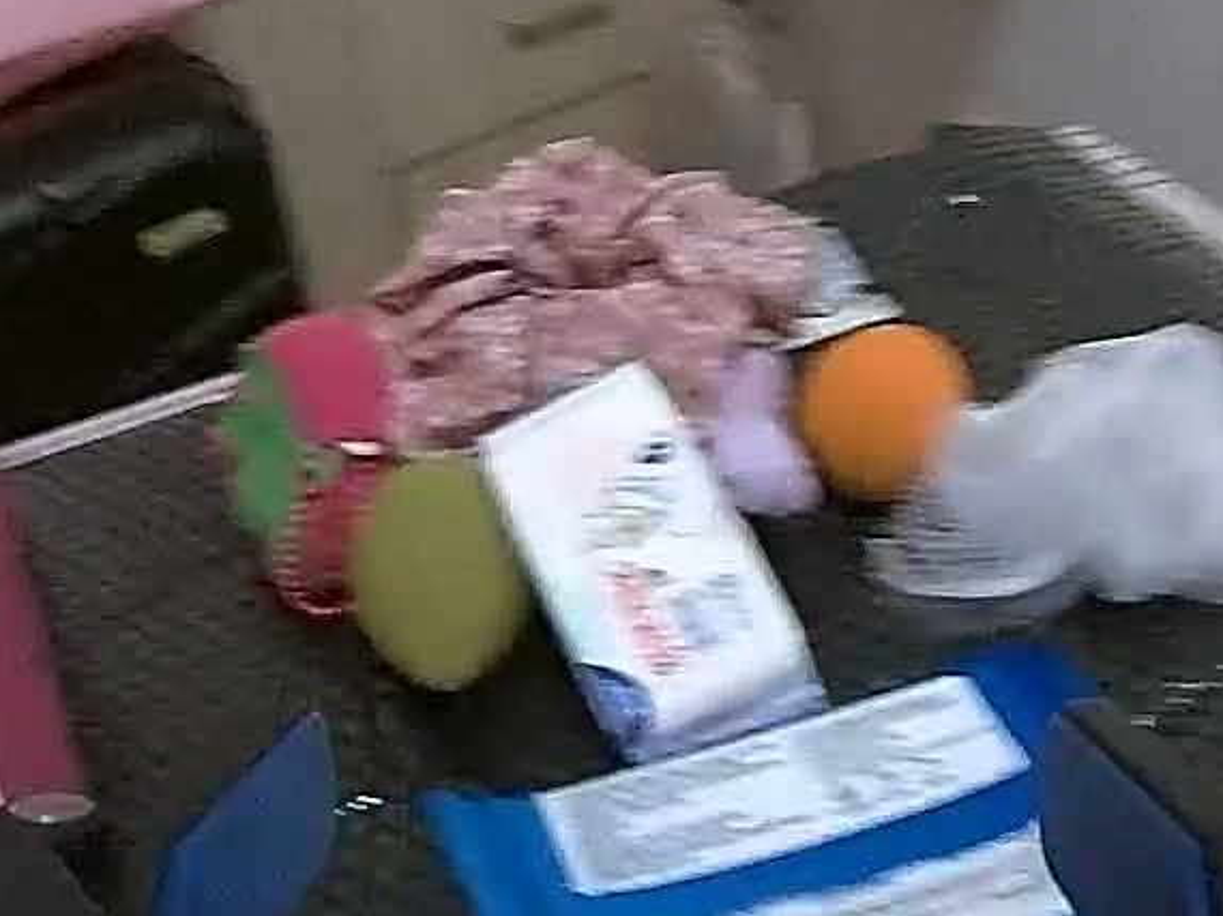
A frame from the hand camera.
> With only rightward moves allowed in the camera's view, which of the blue wipes pack at (782, 899) or the green sponge should be moved to close the gap between them?
(a) the green sponge (b) the blue wipes pack
(a)
> To tow the orange ball further from the centre of the photo, which side of it should the rope be tied to, left or right?
(a) left (b) right
(b)
> If a push sent the white tissue pack at (653, 567) sliding toward the orange ball, which direction would it head from the camera's viewpoint, right or left?
(a) left (b) right
(b)
> If the picture were flipped upside down, would the green sponge be below the blue wipes pack at (782, 899)?
(a) no (b) yes
(b)
> To nest the green sponge onto the blue wipes pack at (782, 899), which horizontal direction must the green sponge move as the camera sees it: right or left?
(a) right (b) left
(a)
